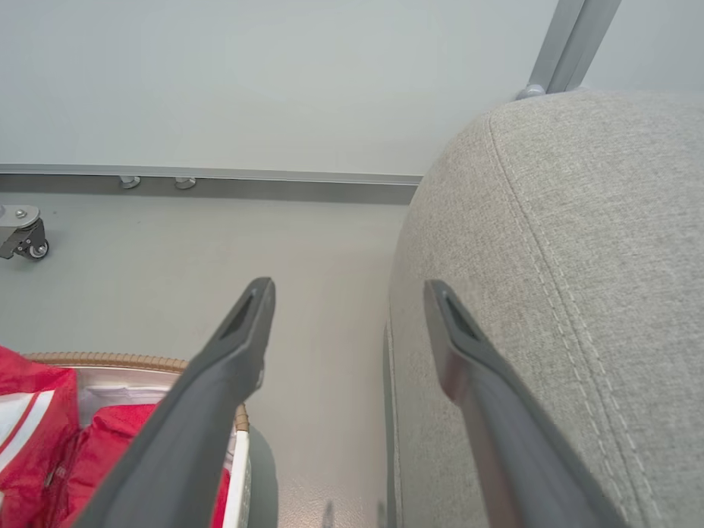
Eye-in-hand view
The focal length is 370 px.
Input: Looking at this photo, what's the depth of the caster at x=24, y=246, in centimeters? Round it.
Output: 53cm.
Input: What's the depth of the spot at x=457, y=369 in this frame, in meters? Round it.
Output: Looks like 0.08m.
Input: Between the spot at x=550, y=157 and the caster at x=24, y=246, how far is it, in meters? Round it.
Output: About 0.69m.
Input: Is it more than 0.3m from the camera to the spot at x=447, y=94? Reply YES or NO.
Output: YES.
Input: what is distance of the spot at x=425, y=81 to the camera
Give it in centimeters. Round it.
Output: Approximately 52cm.
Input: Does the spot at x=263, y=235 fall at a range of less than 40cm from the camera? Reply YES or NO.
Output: NO.
